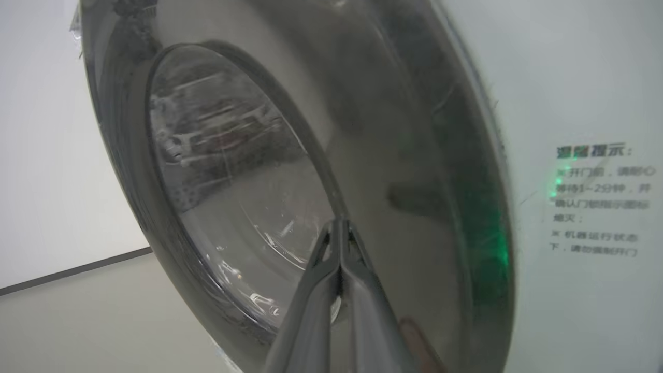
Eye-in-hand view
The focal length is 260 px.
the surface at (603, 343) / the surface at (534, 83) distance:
10.2 cm
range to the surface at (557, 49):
7.1 cm
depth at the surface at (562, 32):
6.8 cm
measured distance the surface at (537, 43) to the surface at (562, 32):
0.6 cm
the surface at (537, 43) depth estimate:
7.4 cm
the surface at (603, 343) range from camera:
9.1 cm
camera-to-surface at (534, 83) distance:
7.9 cm
